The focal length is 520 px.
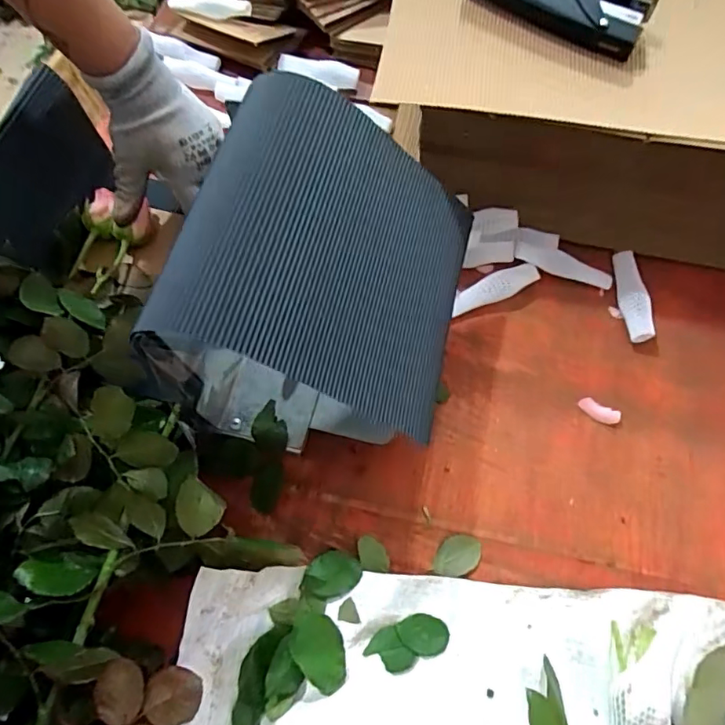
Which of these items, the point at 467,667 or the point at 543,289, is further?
the point at 543,289

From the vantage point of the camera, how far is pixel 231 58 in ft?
2.13

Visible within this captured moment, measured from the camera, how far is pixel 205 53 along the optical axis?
662mm

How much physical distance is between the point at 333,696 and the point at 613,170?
1.581 feet

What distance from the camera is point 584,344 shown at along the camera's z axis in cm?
49.8

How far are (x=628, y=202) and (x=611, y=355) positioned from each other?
14.7 cm

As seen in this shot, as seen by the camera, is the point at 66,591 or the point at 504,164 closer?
the point at 66,591

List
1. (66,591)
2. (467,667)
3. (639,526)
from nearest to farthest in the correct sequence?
(66,591) → (467,667) → (639,526)

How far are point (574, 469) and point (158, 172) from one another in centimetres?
43.8

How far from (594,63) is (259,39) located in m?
0.40

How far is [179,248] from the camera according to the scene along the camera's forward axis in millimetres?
467

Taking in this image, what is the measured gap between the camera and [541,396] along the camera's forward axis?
48.1cm

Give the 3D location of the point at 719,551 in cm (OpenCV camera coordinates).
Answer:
(29.7, 15.7, 42.6)

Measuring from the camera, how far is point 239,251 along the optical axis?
0.47 meters

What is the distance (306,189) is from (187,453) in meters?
0.24

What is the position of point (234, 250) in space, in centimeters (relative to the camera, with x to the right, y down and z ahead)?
(-11.6, -10.1, 46.9)

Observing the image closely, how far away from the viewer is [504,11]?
0.47 meters

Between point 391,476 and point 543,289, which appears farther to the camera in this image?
point 543,289

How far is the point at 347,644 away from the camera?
38.6cm

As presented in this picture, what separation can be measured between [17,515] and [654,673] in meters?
0.45

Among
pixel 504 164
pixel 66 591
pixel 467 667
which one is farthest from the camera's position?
pixel 504 164

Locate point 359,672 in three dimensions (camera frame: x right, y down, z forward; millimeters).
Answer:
(-2, 227, 376)

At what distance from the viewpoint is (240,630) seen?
36.7 centimetres
